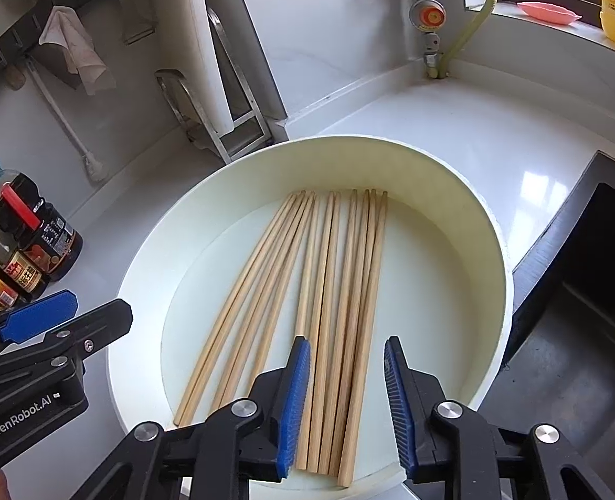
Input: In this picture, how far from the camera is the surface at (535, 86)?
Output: 35.0 centimeters
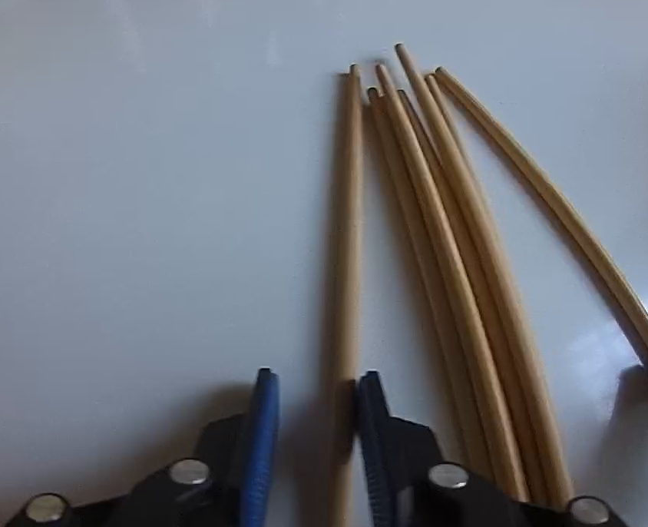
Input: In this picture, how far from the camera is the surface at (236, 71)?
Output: 18.2 centimeters
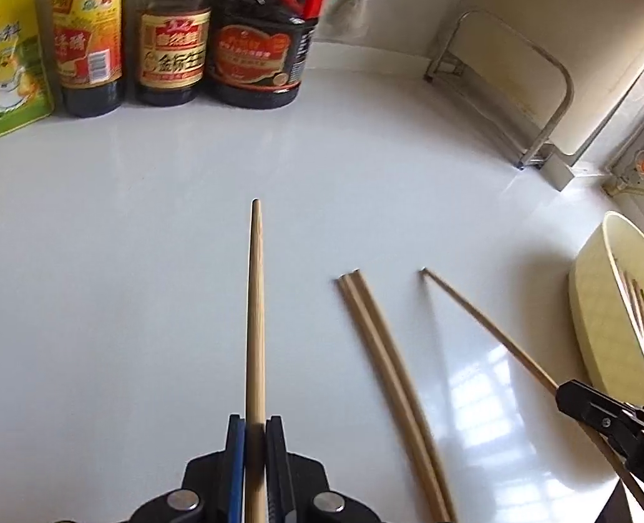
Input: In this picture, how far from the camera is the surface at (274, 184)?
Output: 29.9 centimeters
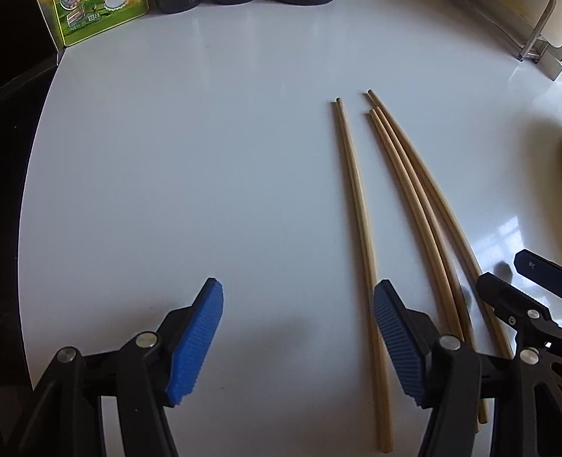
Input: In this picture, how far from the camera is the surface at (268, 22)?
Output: 26.1 centimeters
